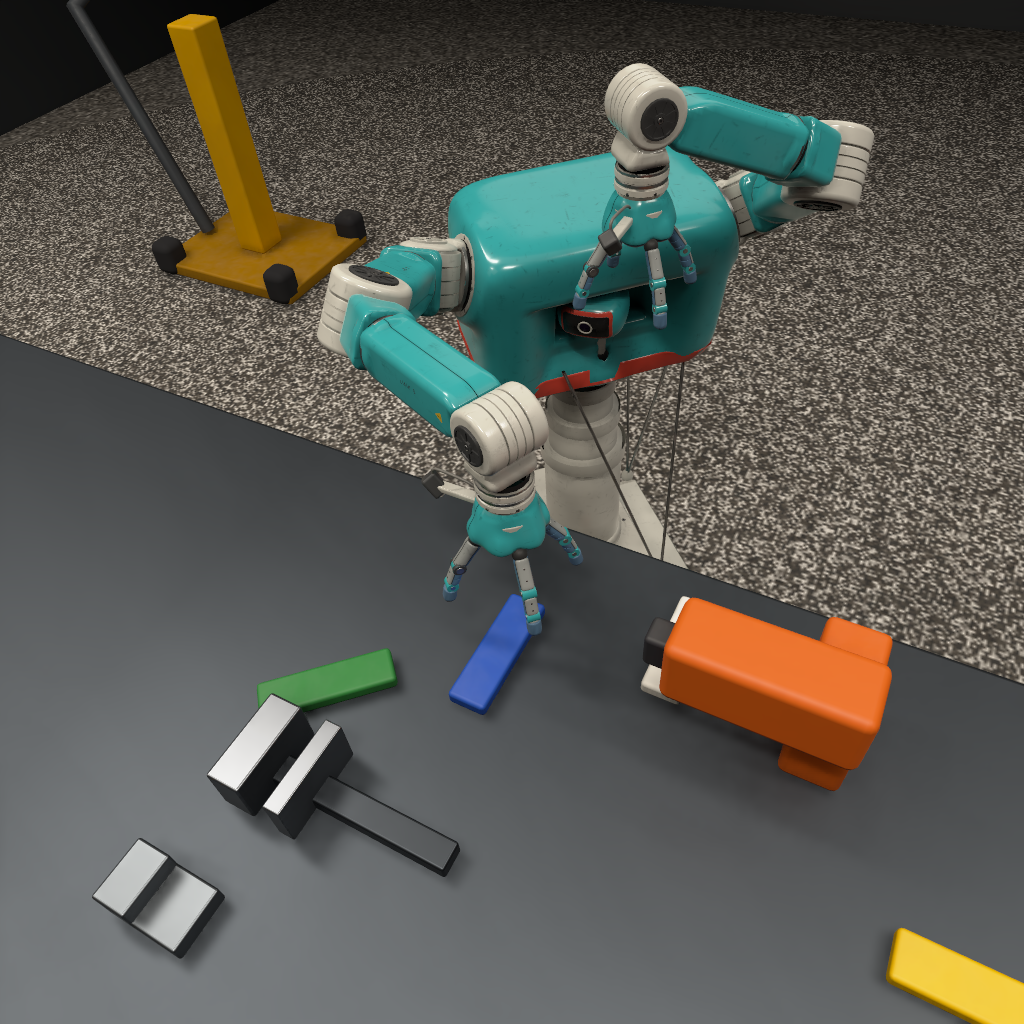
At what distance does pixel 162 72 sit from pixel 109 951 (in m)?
5.373

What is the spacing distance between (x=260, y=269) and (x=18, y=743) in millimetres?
2560

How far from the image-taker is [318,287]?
3.090m

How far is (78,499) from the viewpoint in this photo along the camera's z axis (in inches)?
44.60

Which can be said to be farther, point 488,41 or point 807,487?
point 488,41

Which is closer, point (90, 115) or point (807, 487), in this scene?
point (807, 487)

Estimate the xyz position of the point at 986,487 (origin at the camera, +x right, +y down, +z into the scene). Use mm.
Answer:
(1275, -66, 2184)

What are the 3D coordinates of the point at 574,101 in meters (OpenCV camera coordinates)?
(0.318, -2.091, 4.139)

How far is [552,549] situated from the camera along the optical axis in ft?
3.332

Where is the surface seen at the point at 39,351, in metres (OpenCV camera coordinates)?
(-0.807, -0.274, 1.388)

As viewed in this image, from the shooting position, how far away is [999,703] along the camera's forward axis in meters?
0.837

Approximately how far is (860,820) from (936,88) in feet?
14.211

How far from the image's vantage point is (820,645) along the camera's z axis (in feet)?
2.264

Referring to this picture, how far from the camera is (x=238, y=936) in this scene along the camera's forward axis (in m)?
0.732

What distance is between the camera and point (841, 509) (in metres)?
2.165

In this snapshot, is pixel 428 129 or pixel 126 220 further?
pixel 428 129

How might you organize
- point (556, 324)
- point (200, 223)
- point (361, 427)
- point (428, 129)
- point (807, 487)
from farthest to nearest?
point (428, 129) → point (200, 223) → point (361, 427) → point (807, 487) → point (556, 324)

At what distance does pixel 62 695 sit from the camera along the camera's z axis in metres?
0.917

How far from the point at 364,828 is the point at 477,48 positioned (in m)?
5.004

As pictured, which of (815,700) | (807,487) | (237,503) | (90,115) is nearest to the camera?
(815,700)

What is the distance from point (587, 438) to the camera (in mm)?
1556

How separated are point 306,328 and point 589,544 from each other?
2180 mm

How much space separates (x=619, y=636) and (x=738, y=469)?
148.6cm
